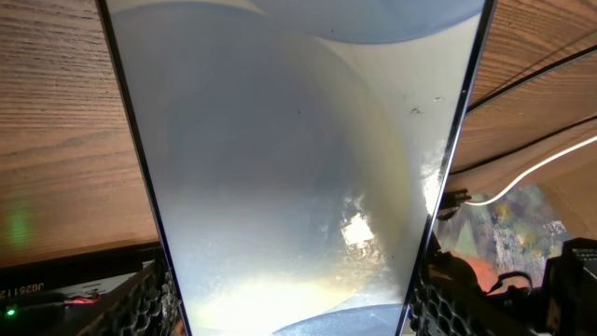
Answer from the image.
- whats the distance gripper tips -> the phone
- 0.06 metres
